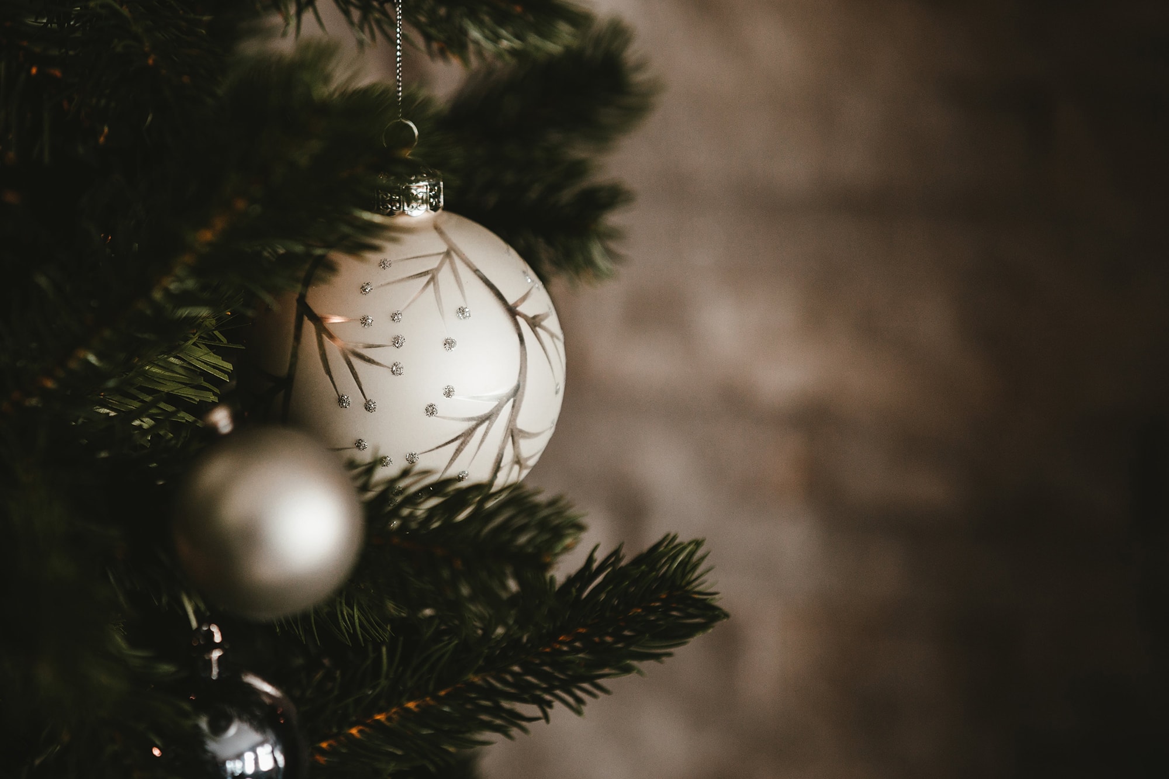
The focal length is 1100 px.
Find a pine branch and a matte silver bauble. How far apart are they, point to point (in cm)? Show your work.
Pine branch: pixel (443, 557), depth ~ 25.8 cm
Matte silver bauble: pixel (422, 353), depth ~ 29.1 cm
Gap across the image ~ 5.0 cm
Depth gap = 29.1 - 25.8 = 3.3 cm
Distance = sqrt(gap across the image**2 + depth gap**2) = sqrt(5.0**2 + 3.3**2) = 6.0 cm
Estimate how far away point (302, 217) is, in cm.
21.0
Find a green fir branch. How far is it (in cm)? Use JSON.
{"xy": [522, 662], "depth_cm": 29.8}
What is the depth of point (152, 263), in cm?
21.9
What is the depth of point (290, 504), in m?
0.236
